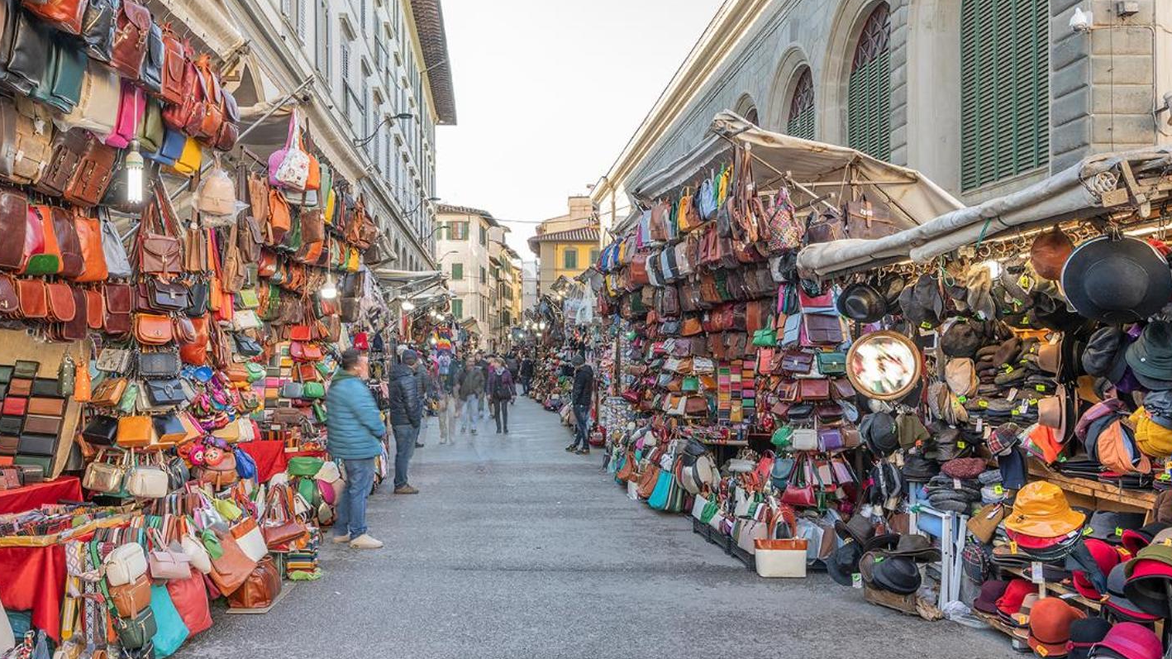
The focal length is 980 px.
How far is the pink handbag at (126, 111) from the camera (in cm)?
550.0
